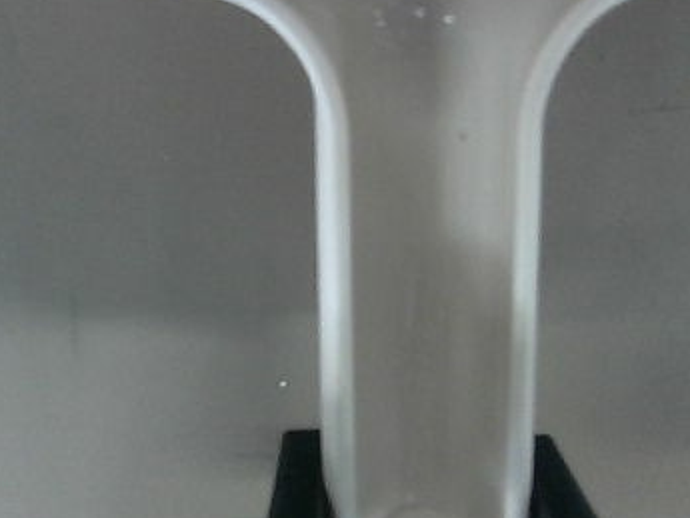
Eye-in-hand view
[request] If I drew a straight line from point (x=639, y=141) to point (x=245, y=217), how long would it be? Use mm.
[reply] 81 millimetres or so.
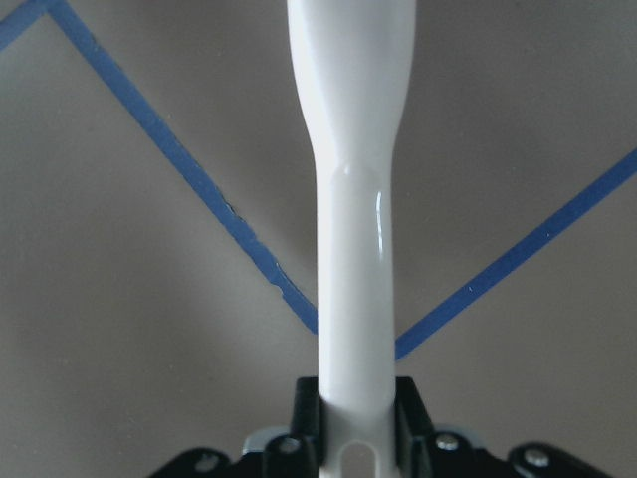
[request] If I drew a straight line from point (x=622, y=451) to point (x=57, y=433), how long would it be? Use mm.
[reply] 297 millimetres or so.
